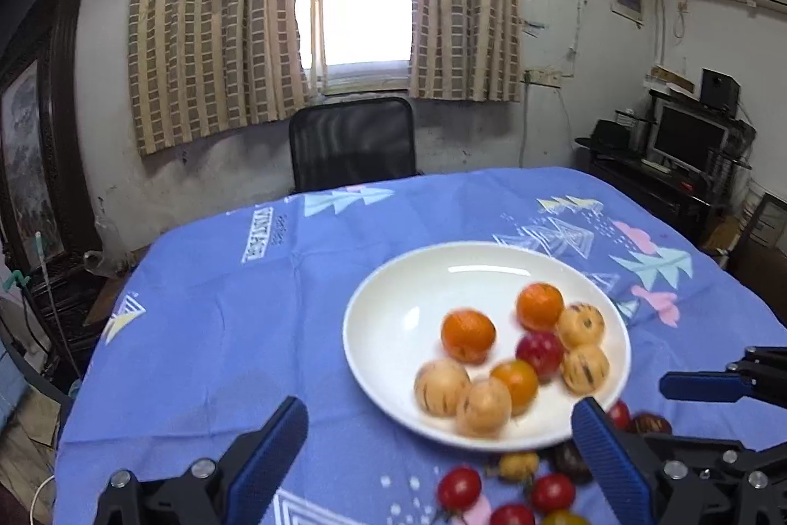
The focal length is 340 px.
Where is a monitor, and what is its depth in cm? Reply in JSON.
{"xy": [683, 136], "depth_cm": 122.1}
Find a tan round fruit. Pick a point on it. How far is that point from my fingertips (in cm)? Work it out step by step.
Where the fingertips would meet: at (438, 391), depth ≈ 13.1 cm
Tan round fruit: at (443, 379), depth ≈ 23.0 cm
Forward = object depth − fingertip depth = 23.0 − 13.1 = 9.9 cm
Right of the fingertips ≈ 0.3 cm
Down from the fingertips ≈ 1.8 cm
Straight-line distance = √(forward² + right² + down²) = √(9.9² + 0.3² + 1.8²) = 10.1 cm
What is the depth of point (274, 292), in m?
0.356
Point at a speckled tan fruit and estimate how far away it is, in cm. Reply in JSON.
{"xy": [580, 325], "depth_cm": 27.5}
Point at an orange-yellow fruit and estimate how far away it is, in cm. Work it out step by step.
Location: (467, 332)
Edge pixels: (442, 323), (490, 347)
Span in pixels = √((490 − 442)² + (347 − 323)²) = 54 px
Real span ≈ 4.4 cm
Distance from the camera = focal length × real span / span in pixels = 340 × 4.4 / 54 = 27.7 cm
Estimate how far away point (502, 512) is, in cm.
17.1
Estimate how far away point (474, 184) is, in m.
0.607
